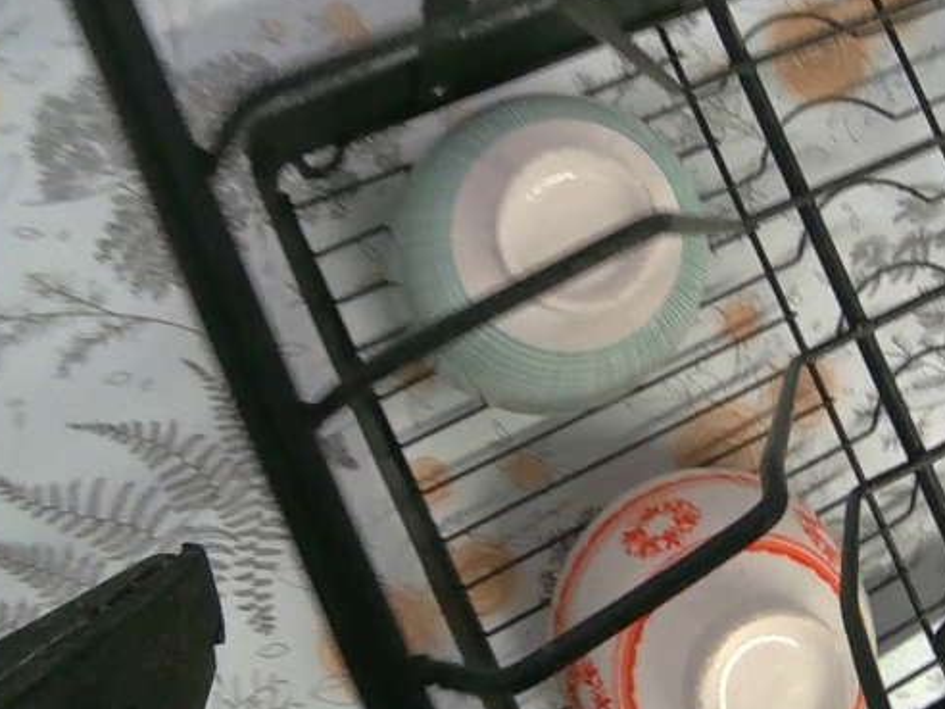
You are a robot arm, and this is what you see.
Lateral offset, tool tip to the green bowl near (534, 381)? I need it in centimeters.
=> left: 1.6
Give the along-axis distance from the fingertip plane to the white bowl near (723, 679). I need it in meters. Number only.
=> 0.095
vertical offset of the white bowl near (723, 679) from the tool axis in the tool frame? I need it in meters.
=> down: 0.126
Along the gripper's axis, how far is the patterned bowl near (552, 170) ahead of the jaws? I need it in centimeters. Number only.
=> 15.9
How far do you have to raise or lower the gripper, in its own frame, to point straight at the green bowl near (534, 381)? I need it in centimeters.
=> down: 6.1
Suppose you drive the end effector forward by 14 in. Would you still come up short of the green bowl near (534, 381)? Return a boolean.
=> False
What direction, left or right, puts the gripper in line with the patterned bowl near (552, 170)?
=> left
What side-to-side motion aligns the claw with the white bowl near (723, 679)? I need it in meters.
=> right: 0.039
